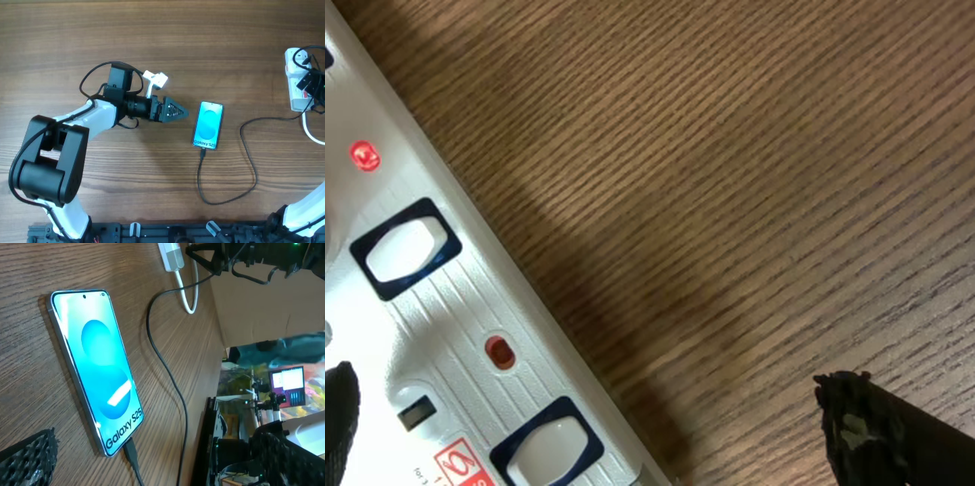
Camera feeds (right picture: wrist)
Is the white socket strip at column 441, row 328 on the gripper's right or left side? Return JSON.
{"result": "left"}
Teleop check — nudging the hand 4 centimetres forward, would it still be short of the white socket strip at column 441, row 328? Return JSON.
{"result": false}
